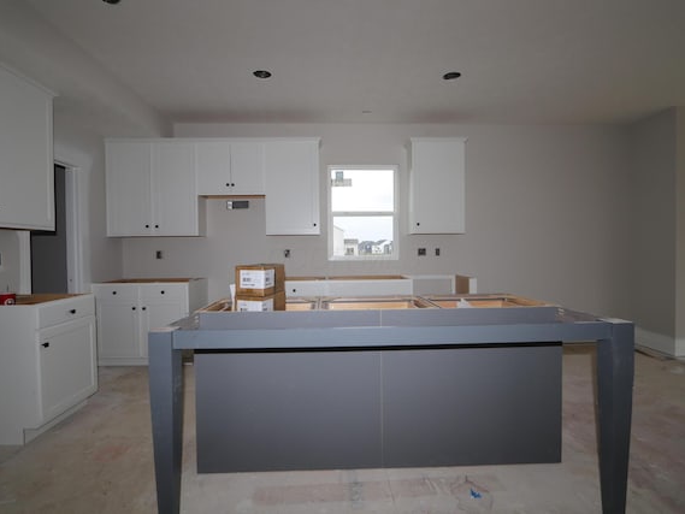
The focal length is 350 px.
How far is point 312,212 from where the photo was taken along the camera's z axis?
3.84 metres

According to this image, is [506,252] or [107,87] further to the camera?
[506,252]

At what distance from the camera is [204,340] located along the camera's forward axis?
137 centimetres

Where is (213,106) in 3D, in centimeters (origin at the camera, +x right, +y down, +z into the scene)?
(-135, -158, 364)

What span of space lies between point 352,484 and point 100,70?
351 cm

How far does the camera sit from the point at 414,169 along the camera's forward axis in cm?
394

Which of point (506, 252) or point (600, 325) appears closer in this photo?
point (600, 325)

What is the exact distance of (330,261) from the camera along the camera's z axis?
429 centimetres

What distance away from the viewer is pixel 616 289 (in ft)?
14.4

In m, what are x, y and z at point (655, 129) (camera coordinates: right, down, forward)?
(3.62, -1.48, 4.01)

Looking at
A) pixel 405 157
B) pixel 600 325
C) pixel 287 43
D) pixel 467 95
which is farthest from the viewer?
pixel 405 157

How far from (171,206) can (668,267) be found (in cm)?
556

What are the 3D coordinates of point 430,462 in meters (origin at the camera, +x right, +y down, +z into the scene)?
(0.47, 1.09, 1.84)

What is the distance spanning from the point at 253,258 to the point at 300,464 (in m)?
2.79

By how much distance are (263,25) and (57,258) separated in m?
2.99

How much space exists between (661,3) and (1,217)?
4323 millimetres

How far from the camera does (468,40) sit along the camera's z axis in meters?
2.51

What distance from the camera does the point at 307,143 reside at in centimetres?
382

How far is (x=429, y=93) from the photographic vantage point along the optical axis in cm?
340

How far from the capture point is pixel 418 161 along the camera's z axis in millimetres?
3944

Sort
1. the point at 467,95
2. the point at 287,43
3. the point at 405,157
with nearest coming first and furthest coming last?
the point at 287,43 → the point at 467,95 → the point at 405,157

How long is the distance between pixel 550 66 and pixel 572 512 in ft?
10.3

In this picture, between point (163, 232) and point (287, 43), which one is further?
point (163, 232)
